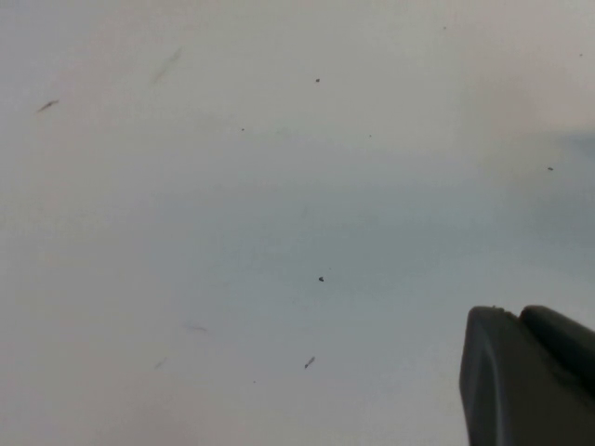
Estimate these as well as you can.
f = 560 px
<question>Let me know the depth of the point at [97, 362]. In millimeters, please. Number only.</question>
<answer>247</answer>
<question>Which is closer: the point at [46, 47], the point at [318, 244]?</question>
<answer>point at [318, 244]</answer>
<question>what is distance of the point at [315, 135] to the camera
In millimeters, please. Number only.</question>
<answer>354</answer>
<question>Compare the depth of the point at [592, 123] and the point at [409, 303]; which is closer to the camera?</question>
<answer>point at [409, 303]</answer>
<question>What's the distance to the point at [245, 373] from the camera position, in millimeters? Number only.</question>
<answer>241</answer>
<question>The point at [315, 135] and the point at [245, 373]: distance, in millimeters? Number only.</question>
<answer>170</answer>
<question>how far is the point at [592, 123] from the point at [97, 362] in real life
In millimeters, please. Number only.</question>
<answer>322</answer>
